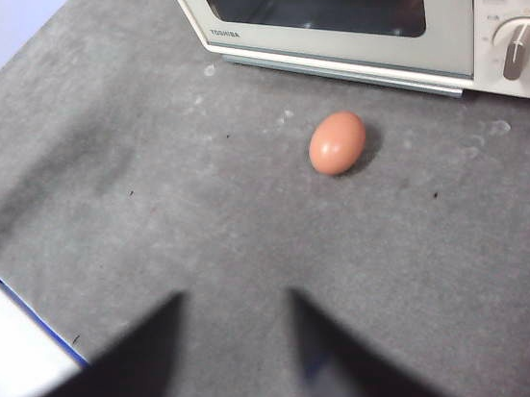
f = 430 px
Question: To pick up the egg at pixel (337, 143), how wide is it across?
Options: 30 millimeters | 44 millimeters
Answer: 44 millimeters

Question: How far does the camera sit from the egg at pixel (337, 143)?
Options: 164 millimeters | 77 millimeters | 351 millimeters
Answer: 351 millimeters

